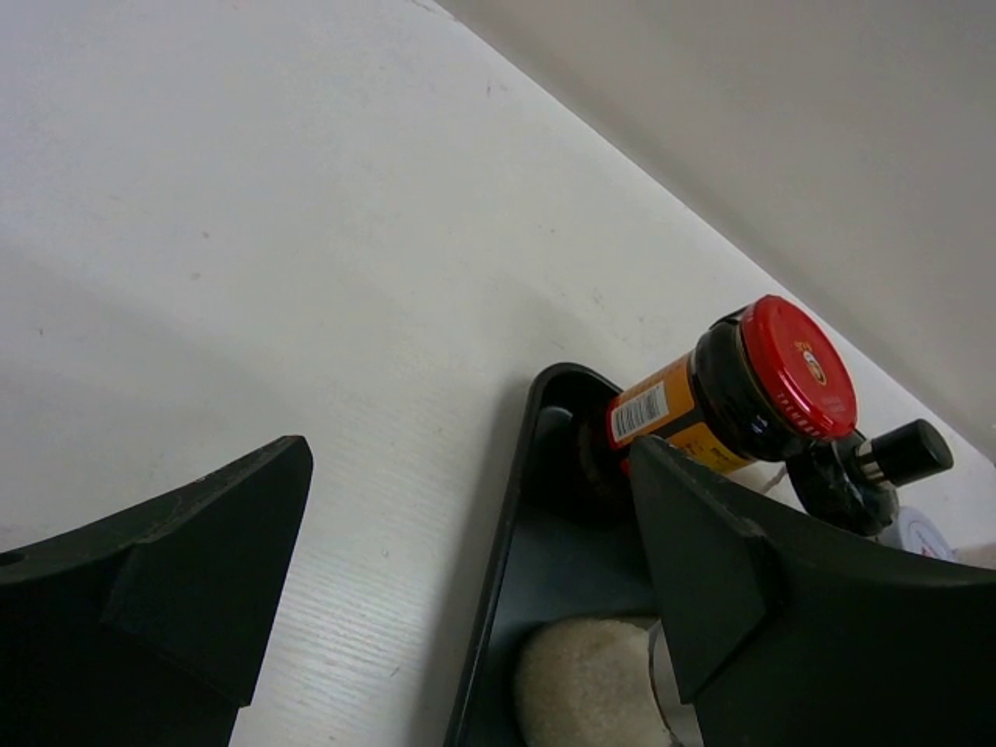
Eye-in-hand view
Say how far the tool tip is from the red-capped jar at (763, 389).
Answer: Approximately 142 mm.
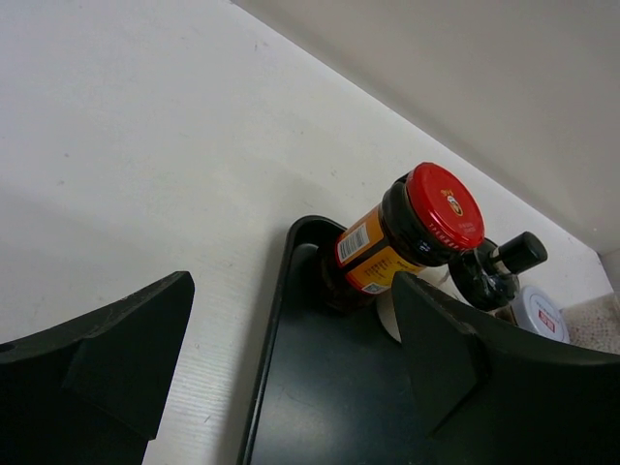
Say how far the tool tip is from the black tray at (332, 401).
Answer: Approximately 175 mm.
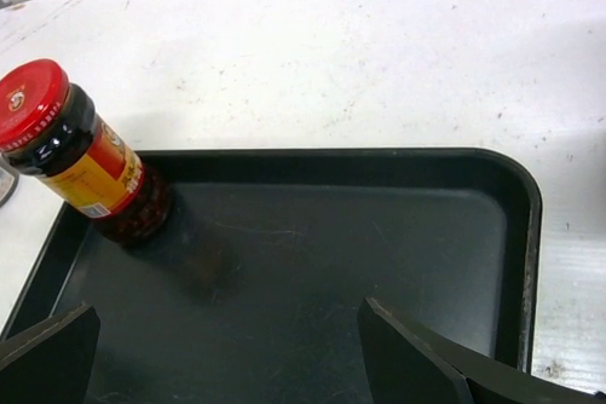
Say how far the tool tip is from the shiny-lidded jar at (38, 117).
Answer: Approximately 186 mm.
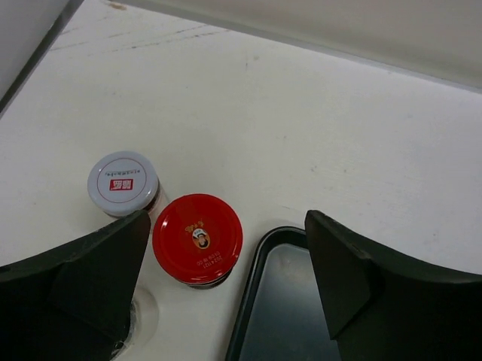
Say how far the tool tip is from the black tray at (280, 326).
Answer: Approximately 222 mm.
